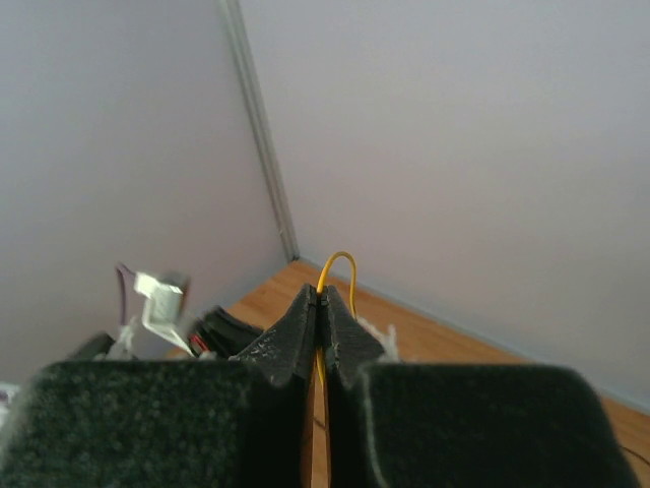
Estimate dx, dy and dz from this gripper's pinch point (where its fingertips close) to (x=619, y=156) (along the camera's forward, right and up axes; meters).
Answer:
(0.359, 0.393, 0.131)

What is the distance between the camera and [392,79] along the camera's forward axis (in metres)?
0.686

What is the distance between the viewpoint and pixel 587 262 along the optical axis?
604mm

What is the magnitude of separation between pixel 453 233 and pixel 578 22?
1.255 ft

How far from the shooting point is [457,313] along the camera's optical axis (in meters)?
0.856

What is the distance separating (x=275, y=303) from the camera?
3.400 ft

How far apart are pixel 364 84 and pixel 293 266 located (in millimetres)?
588

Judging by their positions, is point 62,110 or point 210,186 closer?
point 62,110

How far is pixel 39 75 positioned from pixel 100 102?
10.0cm

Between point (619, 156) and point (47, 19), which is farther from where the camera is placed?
point (47, 19)

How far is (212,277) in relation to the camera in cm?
103.8

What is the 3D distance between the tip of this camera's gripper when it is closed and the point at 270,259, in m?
1.029

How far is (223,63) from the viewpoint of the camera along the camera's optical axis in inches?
35.77

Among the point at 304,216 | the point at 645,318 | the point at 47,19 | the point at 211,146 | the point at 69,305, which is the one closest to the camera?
the point at 645,318

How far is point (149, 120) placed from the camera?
0.826m

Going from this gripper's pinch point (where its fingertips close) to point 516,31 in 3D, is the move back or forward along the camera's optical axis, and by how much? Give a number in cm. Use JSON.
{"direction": "forward", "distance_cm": 37.0}

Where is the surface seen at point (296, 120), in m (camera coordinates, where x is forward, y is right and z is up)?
(0.919, -0.061, 0.281)

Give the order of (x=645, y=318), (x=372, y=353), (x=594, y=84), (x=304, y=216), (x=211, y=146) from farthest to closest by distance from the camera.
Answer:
(x=304, y=216)
(x=211, y=146)
(x=645, y=318)
(x=594, y=84)
(x=372, y=353)

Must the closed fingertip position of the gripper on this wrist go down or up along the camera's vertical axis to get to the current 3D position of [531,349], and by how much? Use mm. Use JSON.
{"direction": "down", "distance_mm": 189}

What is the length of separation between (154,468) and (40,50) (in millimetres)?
866

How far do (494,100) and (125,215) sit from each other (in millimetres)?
739

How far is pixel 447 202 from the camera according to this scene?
733 mm

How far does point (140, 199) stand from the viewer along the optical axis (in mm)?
854

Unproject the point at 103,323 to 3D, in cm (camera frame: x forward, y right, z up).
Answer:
(86.5, -48.4, -18.2)

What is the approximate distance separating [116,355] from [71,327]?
569 mm

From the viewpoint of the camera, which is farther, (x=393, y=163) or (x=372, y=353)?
(x=393, y=163)

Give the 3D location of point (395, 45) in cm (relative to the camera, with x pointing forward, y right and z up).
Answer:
(65.0, 12.2, 32.5)
